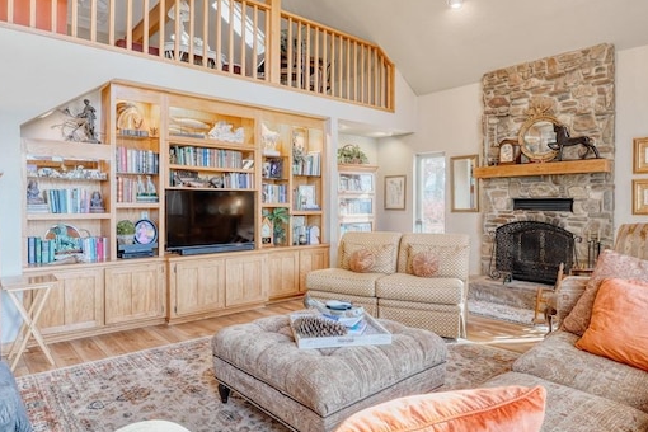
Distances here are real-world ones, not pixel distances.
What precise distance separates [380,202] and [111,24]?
4881 mm

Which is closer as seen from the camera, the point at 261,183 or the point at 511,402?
the point at 511,402

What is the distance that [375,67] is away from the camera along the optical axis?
6321mm

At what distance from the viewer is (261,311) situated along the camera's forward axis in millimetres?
4813

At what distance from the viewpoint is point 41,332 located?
11.7 feet

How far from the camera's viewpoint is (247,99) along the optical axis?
185 inches

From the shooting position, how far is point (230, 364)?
2.43m

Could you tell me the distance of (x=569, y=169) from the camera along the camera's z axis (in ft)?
16.5

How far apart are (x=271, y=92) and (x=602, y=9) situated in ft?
12.1

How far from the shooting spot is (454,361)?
328cm

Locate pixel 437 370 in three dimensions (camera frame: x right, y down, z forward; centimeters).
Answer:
(66, 90, 250)

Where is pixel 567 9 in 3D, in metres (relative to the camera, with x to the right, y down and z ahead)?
(2.67, -2.27, 4.67)

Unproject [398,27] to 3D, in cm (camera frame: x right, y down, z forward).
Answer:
(101, -258, 575)

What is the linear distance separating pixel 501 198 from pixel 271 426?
4579 millimetres

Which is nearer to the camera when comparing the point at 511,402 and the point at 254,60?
the point at 511,402

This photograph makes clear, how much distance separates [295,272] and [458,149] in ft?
9.95

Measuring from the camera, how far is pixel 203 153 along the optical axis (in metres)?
4.64

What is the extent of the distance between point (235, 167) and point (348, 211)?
7.56ft

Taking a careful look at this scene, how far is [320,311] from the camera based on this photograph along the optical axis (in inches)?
107

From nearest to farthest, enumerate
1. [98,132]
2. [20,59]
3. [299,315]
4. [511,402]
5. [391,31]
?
[511,402]
[299,315]
[20,59]
[98,132]
[391,31]

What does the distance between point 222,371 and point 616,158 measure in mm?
4850

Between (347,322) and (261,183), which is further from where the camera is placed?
(261,183)

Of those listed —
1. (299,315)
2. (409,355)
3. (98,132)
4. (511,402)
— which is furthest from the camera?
(98,132)
